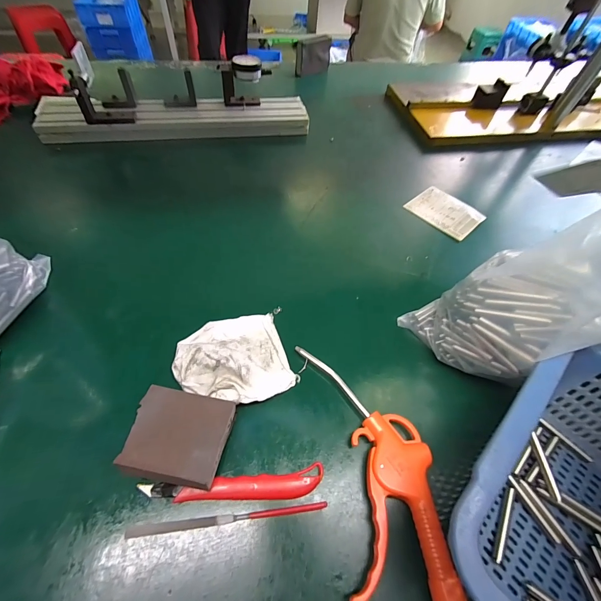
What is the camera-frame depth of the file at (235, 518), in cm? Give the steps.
Edge pixels: (125, 533), (327, 504)
True size across the view ~ 16.7 cm
Apparent size = sqrt((327 - 125)**2 + (533 - 504)**2) = 204 px
Focal length ~ 300 px
Depth = focal length * true size / apparent size = 300 * 16.7 / 204 = 24.6 cm
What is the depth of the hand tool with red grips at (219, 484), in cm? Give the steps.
Edge pixels: (147, 497), (323, 476)
True size across the view ~ 14.8 cm
Apparent size = sqrt((323 - 147)**2 + (497 - 476)**2) = 177 px
Depth = focal length * true size / apparent size = 300 * 14.8 / 177 = 25.1 cm
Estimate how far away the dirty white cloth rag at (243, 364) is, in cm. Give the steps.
Edge pixels: (173, 376), (299, 376)
True size across the view ~ 13.2 cm
Apparent size = 299 - 173 = 126 px
Depth = focal length * true size / apparent size = 300 * 13.2 / 126 = 31.4 cm
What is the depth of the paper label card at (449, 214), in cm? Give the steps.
Edge pixels: (417, 195), (473, 230)
True size across the view ~ 11.0 cm
Apparent size = sqrt((473 - 417)**2 + (230 - 195)**2) = 66 px
Depth = focal length * true size / apparent size = 300 * 11.0 / 66 = 50.0 cm
